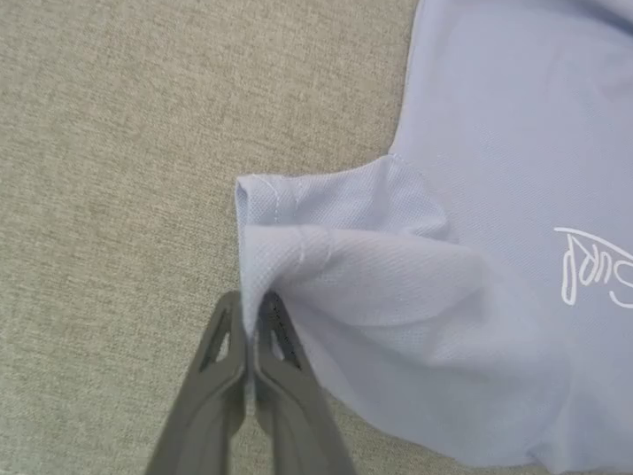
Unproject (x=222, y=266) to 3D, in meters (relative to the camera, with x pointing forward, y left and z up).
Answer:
(0.154, 0.034, -0.010)

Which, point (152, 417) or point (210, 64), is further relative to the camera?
point (210, 64)

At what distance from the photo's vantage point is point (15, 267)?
0.431ft

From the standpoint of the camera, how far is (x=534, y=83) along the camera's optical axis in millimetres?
236

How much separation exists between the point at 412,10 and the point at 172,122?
0.140 meters

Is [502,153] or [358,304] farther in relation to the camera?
[502,153]

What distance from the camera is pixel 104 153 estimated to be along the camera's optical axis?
0.148 metres

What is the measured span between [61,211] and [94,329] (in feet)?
0.136

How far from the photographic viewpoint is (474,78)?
0.224 meters

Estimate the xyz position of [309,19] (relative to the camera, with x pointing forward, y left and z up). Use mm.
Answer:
(198, 4, 96)

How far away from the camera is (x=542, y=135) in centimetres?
22.8

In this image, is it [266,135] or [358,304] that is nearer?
[358,304]

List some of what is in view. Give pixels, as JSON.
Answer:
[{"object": "sleeve", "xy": [320, 269]}]

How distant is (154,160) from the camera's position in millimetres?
154

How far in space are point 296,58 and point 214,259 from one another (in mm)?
94

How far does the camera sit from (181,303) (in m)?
0.147

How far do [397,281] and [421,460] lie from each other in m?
0.096

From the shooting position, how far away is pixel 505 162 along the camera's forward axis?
0.708 ft
